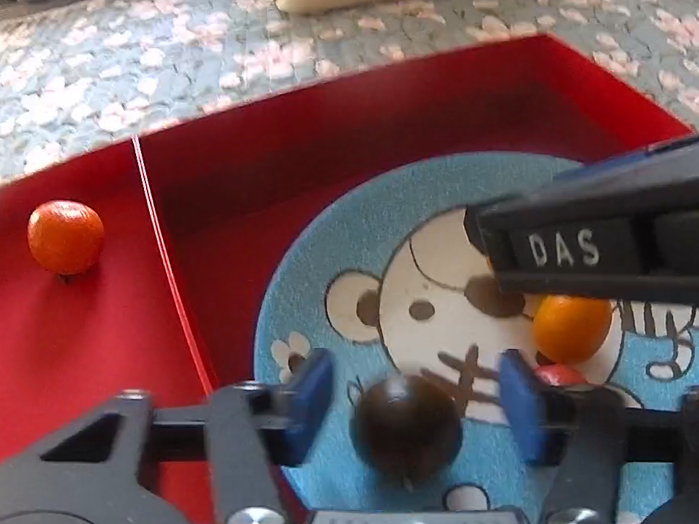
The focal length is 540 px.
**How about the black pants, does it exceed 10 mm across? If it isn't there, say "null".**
null

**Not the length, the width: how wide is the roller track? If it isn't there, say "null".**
null

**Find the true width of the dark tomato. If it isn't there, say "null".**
30 mm

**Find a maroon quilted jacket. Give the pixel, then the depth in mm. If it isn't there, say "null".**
null

